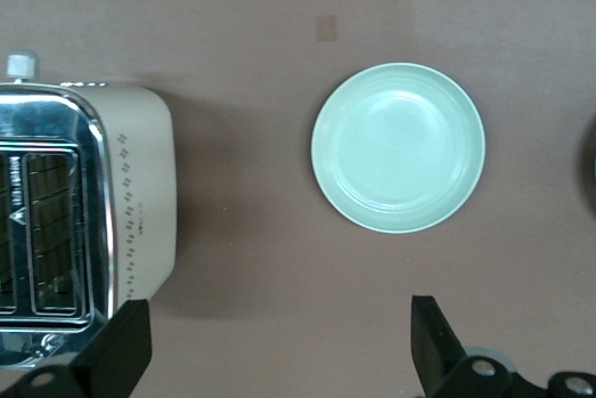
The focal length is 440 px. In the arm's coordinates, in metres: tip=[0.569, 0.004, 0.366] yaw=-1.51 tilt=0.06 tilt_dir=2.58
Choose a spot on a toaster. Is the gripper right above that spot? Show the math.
Toaster: at (27, 199)
Where the gripper would land: (313, 152)
Offset right in the picture ≈ -0.234 m
Offset up in the picture ≈ -0.009 m
Picture right, in the arm's axes = (cos(yaw), sin(yaw)) = (cos(-1.51), sin(-1.51)) = (0.061, -0.998)
Picture up, in the arm's axes = (-sin(yaw), cos(yaw)) = (0.998, 0.061)
Move = offset right × picture right + offset up × picture up = -0.234 × (0.061, -0.998) + (-0.009) × (0.998, 0.061) = (-0.023, 0.233) m
New position = tip + move = (0.569, 0.004) + (-0.023, 0.233) = (0.546, 0.237) m
Length of the move = √((-0.023)² + 0.233²) = 0.234 m
Lined up (within 0.02 m)? 0.234 ≥ 0.02, so no
